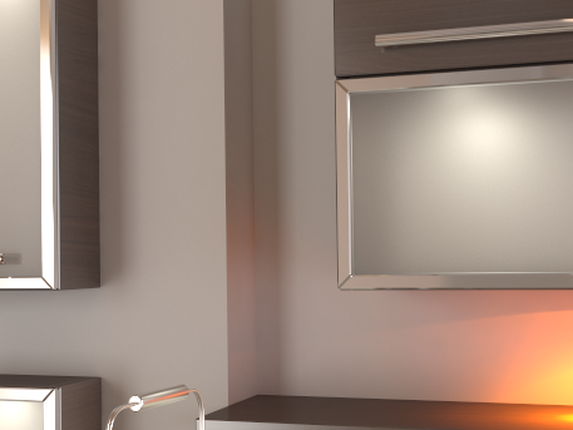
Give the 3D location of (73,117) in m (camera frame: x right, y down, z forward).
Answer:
(-0.34, -0.16, 1.77)

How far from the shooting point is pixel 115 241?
1.85 meters

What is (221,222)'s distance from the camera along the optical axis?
1798 mm

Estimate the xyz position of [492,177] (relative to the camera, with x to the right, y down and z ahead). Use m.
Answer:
(0.27, -0.05, 1.52)

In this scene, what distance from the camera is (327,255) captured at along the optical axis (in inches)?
74.8

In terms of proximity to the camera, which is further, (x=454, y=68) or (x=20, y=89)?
(x=20, y=89)

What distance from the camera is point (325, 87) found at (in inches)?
75.3

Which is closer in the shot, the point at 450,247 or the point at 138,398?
the point at 138,398

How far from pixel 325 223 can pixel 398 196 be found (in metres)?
0.36

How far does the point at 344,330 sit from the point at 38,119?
62 centimetres

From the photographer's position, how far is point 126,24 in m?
1.86

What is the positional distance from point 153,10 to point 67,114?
239mm

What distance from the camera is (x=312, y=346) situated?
1903 millimetres

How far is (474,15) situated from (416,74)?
0.11 metres

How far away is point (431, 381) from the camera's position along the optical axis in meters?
1.84

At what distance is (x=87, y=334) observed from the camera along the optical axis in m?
1.86

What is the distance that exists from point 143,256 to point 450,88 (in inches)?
23.4

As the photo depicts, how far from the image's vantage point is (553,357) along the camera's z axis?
1.79 m

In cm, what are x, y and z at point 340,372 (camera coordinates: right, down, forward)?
(9, 27, 189)

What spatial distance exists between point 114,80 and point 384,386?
68 cm

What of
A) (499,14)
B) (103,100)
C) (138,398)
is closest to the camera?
(138,398)

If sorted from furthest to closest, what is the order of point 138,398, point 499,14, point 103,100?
point 103,100 → point 499,14 → point 138,398

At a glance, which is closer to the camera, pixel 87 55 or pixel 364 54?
pixel 364 54
